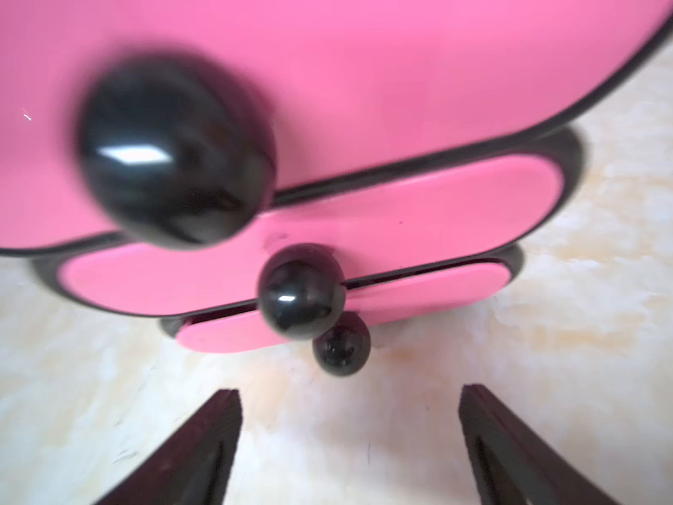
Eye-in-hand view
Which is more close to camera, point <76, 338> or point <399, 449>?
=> point <399, 449>
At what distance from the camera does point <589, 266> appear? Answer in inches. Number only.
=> 6.7
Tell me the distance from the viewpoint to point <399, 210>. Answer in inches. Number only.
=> 3.4
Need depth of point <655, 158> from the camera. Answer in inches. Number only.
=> 7.5
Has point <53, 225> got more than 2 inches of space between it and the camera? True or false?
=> true
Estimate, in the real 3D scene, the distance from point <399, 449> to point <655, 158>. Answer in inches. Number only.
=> 10.0
